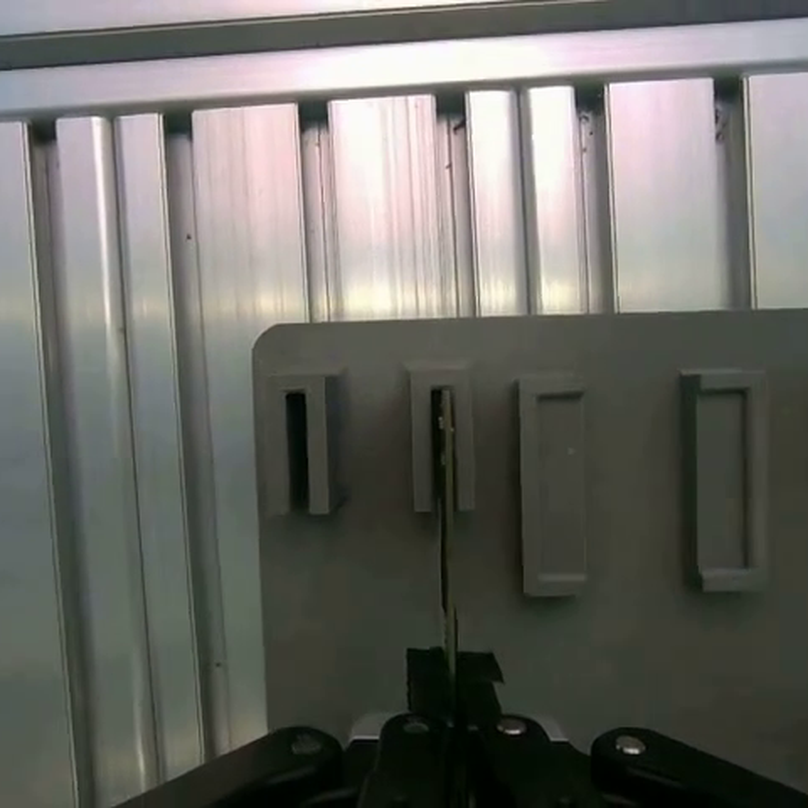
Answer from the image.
Query: Tell me how long the grey rectangular plastic holder block @ x=726, y=419 is, end to end. Roughly is fine.
Result: 6 centimeters
Query: Find the distance between the grey holder plate @ x=674, y=568 and the grey rectangular plastic holder block @ x=726, y=419. Roughly is fine.
Result: 4 centimeters
Query: How far away does the grey holder plate sit from the point where this was shot? Roughly is fine.
Result: 19 centimeters
Query: What depth would a depth sensor at the camera report for the grey rectangular plastic holder block @ x=726, y=419? Roughly is fine.
Result: 18 centimeters
